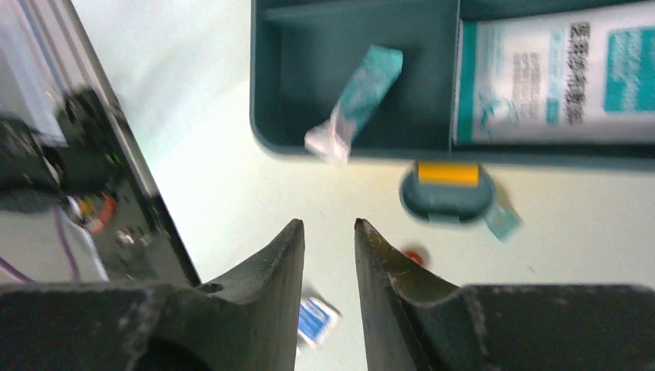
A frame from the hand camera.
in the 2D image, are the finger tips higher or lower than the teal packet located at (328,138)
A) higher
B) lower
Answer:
B
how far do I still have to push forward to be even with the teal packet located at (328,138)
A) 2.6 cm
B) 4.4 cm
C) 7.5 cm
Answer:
B
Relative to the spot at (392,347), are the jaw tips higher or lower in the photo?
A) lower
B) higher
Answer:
B
